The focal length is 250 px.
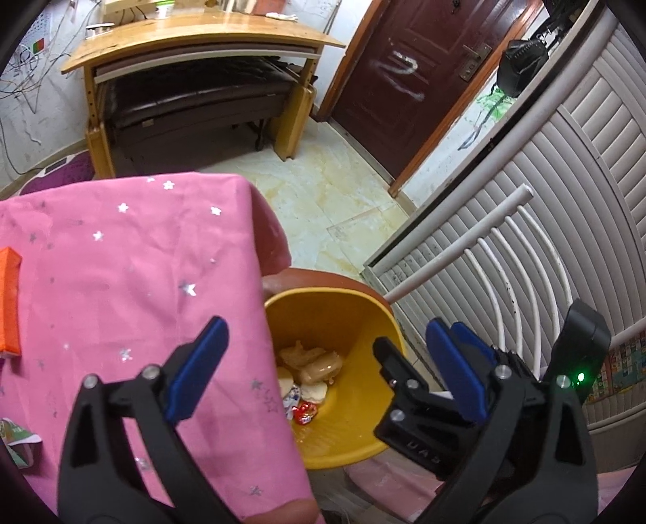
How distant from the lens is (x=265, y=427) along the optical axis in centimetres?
12.7

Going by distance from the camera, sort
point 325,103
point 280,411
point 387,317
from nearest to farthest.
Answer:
1. point 280,411
2. point 387,317
3. point 325,103

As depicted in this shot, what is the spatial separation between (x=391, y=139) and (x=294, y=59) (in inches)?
33.91

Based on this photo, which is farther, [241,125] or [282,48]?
[241,125]

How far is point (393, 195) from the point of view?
5.044 feet

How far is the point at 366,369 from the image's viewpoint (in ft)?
1.257

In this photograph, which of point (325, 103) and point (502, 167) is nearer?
point (502, 167)

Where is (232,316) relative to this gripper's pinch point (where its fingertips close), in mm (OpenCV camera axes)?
(-63, 7, 25)

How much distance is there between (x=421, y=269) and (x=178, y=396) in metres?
0.528

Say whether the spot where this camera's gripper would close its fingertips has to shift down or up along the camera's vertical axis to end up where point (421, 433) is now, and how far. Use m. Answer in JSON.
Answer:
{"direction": "down", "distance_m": 0.055}

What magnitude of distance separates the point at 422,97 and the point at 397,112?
0.669 feet

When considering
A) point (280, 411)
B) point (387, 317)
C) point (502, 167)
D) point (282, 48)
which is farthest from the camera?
point (282, 48)

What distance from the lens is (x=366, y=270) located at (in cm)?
109.0

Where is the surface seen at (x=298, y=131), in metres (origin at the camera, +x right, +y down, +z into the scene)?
(-0.150, -0.662, 1.218)

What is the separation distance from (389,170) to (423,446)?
1655mm

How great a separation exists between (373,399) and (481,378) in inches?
13.30

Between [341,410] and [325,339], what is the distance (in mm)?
144

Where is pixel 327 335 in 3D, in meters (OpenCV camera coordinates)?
(0.001, 0.145, 0.434)

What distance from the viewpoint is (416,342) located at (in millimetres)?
1004

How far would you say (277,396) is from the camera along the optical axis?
144 mm

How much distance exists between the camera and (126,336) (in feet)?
0.386

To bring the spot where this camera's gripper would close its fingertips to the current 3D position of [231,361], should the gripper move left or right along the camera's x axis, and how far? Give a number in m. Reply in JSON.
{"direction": "left", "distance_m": 0.060}

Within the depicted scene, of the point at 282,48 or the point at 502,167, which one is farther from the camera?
the point at 282,48

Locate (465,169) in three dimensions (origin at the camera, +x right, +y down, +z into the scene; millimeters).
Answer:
(387, -238, 588)

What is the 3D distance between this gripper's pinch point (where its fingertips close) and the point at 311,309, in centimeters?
22.8

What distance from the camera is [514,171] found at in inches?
19.18

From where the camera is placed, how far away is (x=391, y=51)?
1.115 metres
